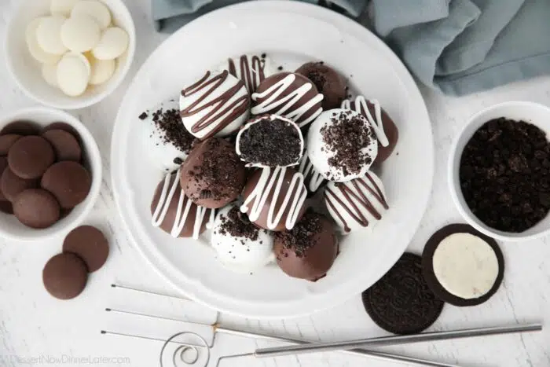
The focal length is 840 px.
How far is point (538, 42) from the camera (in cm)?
45.3
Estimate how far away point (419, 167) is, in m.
0.44
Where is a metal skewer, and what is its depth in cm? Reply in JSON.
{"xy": [397, 340], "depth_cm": 46.4}
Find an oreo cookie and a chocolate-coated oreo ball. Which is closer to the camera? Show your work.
Oreo cookie: pixel (403, 299), depth: about 46.9 cm
Chocolate-coated oreo ball: pixel (287, 98), depth: about 41.6 cm
Compare the depths: 41.6 < 46.9
Answer: chocolate-coated oreo ball
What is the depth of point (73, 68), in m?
0.46
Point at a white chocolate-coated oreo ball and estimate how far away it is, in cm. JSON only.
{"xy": [342, 144], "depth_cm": 40.9}
